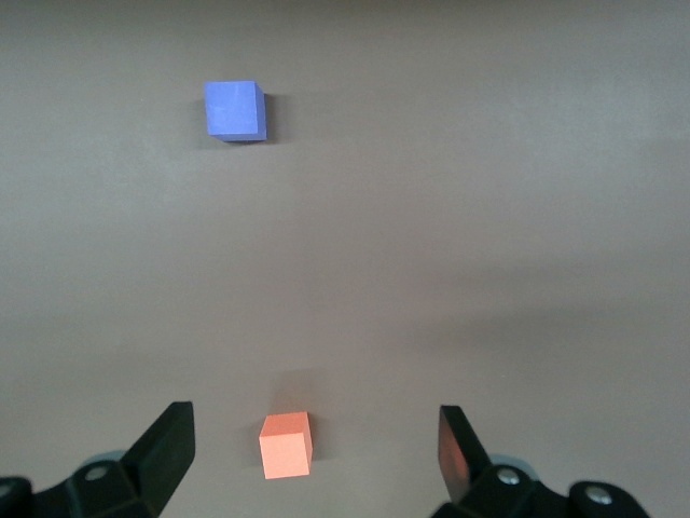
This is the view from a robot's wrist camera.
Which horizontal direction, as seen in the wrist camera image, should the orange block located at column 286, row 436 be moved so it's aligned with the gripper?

right

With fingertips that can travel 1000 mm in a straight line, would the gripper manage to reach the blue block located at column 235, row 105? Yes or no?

Yes.

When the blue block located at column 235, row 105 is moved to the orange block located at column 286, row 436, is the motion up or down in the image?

down

